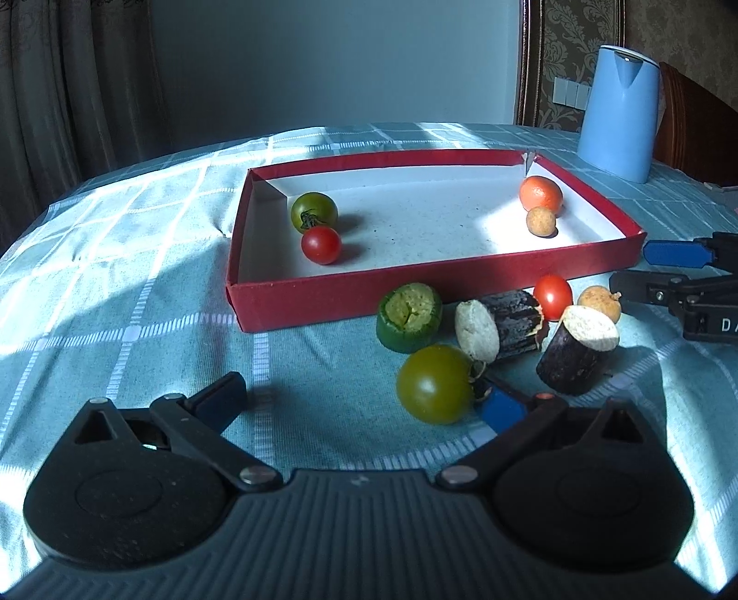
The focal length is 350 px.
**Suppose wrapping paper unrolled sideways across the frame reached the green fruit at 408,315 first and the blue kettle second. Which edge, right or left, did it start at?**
left

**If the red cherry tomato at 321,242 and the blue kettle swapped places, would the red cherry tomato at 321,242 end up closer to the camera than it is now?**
no

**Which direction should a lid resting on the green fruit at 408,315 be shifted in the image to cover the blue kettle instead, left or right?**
right

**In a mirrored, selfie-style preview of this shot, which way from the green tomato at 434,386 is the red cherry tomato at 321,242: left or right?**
right

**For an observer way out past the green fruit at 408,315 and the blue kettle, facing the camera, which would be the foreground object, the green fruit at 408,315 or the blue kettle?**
the blue kettle

